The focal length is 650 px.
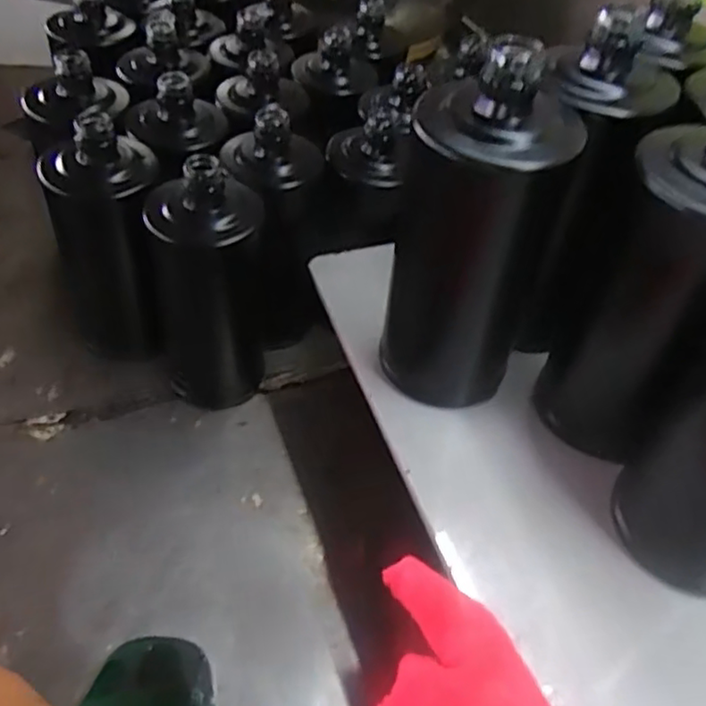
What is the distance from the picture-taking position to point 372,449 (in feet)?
1.637

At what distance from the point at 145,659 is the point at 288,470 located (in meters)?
0.162

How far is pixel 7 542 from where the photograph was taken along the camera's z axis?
1.410 ft

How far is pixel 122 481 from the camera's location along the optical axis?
47.3cm

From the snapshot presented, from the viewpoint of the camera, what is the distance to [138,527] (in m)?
0.446

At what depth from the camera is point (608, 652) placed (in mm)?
380

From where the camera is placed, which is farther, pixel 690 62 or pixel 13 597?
pixel 13 597

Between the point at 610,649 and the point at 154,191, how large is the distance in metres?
0.404

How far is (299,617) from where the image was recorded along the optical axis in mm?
414

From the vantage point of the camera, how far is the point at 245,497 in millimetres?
468

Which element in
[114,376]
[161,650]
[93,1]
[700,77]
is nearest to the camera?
[700,77]

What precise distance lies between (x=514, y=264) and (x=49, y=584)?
0.348 metres

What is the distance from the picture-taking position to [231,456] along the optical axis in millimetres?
499

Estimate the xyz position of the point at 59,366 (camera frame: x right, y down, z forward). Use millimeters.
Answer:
(-241, 11, 534)

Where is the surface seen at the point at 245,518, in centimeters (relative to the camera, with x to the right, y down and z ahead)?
(-7.6, 11.7, 45.9)

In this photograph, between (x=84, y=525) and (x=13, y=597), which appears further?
(x=84, y=525)

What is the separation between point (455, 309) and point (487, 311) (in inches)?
0.83

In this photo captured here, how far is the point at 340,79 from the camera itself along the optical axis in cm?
56.6

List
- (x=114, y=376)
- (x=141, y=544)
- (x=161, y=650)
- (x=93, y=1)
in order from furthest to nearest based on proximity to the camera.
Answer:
1. (x=93, y=1)
2. (x=114, y=376)
3. (x=141, y=544)
4. (x=161, y=650)

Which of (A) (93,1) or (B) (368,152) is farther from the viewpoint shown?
(A) (93,1)

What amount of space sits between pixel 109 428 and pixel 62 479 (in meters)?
0.052

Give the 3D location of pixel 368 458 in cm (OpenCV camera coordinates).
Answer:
(1.2, 8.0, 49.3)

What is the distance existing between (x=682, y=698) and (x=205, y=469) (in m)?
0.334
